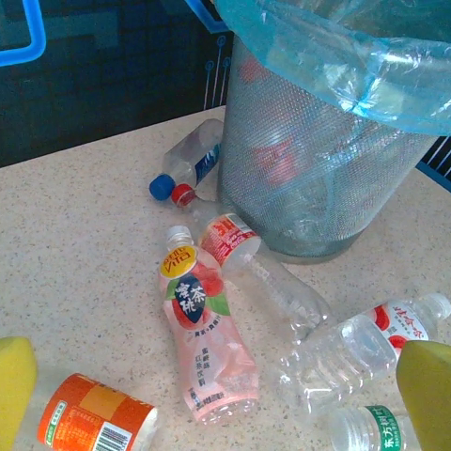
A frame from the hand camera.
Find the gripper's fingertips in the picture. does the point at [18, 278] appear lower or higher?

In the picture, the point at [18, 278] appears higher than the gripper's fingertips.

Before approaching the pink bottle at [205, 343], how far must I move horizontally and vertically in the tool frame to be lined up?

The alignment correction needed for the pink bottle at [205, 343] in the tool frame is 8 millimeters to the left and 172 millimeters down.

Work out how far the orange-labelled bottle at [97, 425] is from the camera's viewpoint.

Roughly 275 millimeters from the viewpoint.

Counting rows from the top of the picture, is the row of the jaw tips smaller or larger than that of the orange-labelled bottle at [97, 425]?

The row number is smaller for the jaw tips.

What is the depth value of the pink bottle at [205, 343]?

I'd estimate 329 millimeters.

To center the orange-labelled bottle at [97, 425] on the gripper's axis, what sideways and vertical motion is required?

Move 88 millimeters to the left and 187 millimeters down to align with the orange-labelled bottle at [97, 425].

